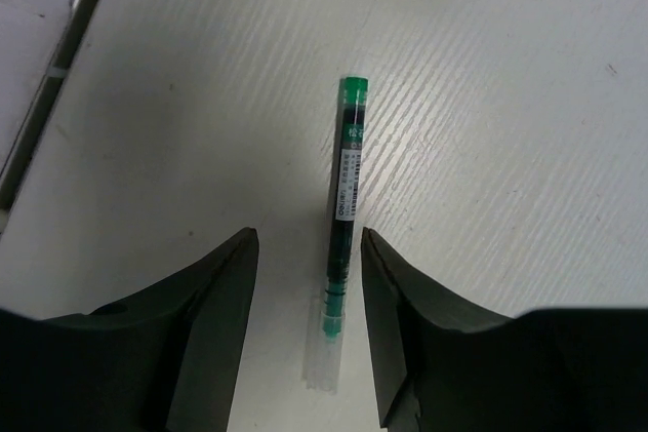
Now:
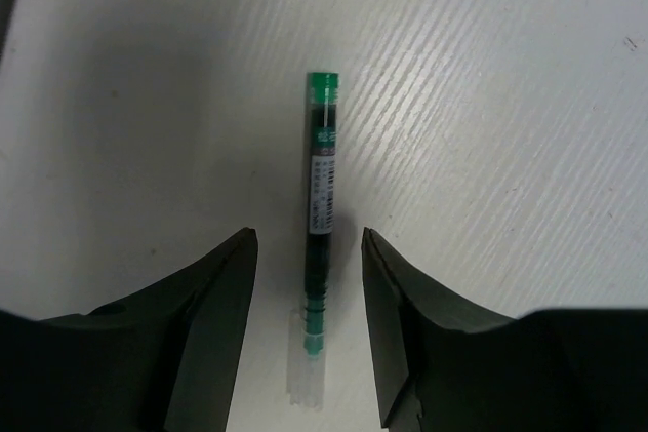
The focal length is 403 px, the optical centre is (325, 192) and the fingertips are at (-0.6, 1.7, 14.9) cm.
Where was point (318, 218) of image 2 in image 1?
[344, 206]
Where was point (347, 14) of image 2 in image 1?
[376, 31]
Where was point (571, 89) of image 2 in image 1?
[563, 105]
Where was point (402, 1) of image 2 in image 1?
[423, 23]
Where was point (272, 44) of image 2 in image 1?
[311, 53]
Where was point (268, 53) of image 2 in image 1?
[307, 61]
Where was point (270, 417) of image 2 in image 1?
[285, 401]
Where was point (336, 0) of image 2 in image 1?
[368, 19]
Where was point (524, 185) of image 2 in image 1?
[523, 187]
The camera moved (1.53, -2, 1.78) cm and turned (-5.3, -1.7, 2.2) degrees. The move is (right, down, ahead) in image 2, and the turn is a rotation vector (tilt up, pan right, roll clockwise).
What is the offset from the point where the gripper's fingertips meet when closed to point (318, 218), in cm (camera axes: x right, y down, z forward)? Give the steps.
Same point in image 1: (344, 206)
Lens distortion: small
With the camera's turn undone = (344, 206) rotated by (5.3, 1.7, -2.2) degrees = (356, 168)
Disparity in y = 168 - 218 = -50 px
Pixels from centre = 168 - 192 = -24 px
Depth = (focal length * move down - pixels from centre * move ahead) / disparity = (403 * (-2) - (-24) * 1.78) / (-50) = (-806 - (-42.72)) / (-50) = -763.28 / (-50) = 15.3 cm
Right of the camera = (x - centre x) * depth / focal length = (318 - 325) * 15.3 / 403 = -0.3 cm
Down from the camera = (y - centre y) * depth / focal length = (218 - 192) * 15.3 / 403 = 1.0 cm
Offset = (right, down, depth) - fingertips = (-0.3, 1.0, 15.3) - (-0.6, 1.7, 14.9) = (0.3, -0.7, 0.4) cm
If I closed now, would that point be between the fingertips? maybe
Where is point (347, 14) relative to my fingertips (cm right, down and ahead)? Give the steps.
Same point in image 1: (376, 31)
Lens distortion: small
With the camera's turn undone = (376, 31) rotated by (5.3, 1.7, -2.2) degrees = (383, -17)
Disparity in x = 383 - 347 = 36 px
Pixels from centre = 383 - 325 = 58 px
Depth = (focal length * move right - pixels from centre * move ahead) / disparity = (403 * 1.53 - 58 * 1.78) / 36 = (616.59 - 103.24) / 36 = 513.35 / 36 = 14.3 cm
Right of the camera = (x - centre x) * depth / focal length = (347 - 325) * 14.3 / 403 = 0.8 cm
Down from the camera = (y - centre y) * depth / focal length = (14 - 192) * 14.3 / 403 = -6.3 cm
Offset = (right, down, depth) - fingertips = (0.8, -6.3, 14.3) - (-0.6, 1.7, 14.9) = (1.4, -8.0, -0.6) cm
If I closed now, would that point be between the fingertips? no
